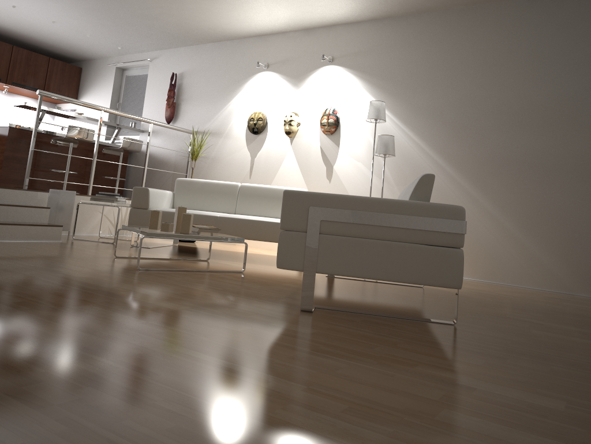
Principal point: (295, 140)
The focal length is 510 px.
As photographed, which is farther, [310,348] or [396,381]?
[310,348]

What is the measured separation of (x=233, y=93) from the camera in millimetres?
6960

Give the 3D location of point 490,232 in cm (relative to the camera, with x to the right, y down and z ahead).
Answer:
(187, 88, 485)

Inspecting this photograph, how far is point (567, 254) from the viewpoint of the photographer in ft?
14.7

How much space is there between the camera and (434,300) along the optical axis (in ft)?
10.7

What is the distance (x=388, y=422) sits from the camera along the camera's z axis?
1.18 metres

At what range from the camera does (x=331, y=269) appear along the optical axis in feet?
8.04

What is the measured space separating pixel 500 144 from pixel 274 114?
2788 mm

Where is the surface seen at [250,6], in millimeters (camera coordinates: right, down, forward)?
(-523, -1568, 5910)

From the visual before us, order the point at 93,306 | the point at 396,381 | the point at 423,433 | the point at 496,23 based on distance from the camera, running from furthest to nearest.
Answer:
the point at 496,23 → the point at 93,306 → the point at 396,381 → the point at 423,433

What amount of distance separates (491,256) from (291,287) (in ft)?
8.09

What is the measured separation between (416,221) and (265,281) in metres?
1.33

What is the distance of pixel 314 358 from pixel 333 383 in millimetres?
244

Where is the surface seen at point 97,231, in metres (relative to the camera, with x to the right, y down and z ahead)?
(-2.31, 1.06, 5.91)

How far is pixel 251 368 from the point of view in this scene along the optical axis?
148cm

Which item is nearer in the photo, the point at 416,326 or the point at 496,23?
the point at 416,326

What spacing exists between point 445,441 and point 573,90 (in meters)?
4.36

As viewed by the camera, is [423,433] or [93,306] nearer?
[423,433]

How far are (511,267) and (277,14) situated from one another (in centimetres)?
374

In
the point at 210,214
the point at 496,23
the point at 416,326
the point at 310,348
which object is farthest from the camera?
the point at 496,23

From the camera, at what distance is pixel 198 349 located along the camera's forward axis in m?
1.63

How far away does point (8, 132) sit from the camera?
6.30m

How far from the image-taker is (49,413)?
1054 mm
